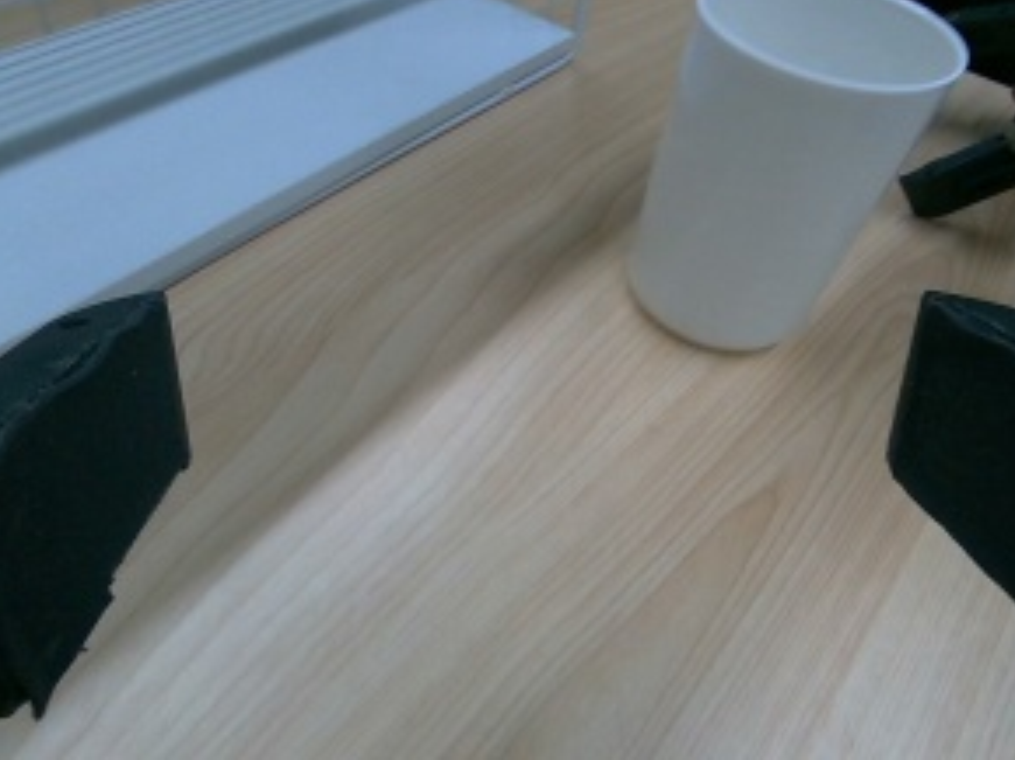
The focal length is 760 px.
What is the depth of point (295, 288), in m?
0.26
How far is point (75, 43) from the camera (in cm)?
32.6
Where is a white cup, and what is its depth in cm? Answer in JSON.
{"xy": [810, 120], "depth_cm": 19.2}
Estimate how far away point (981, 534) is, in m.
0.08
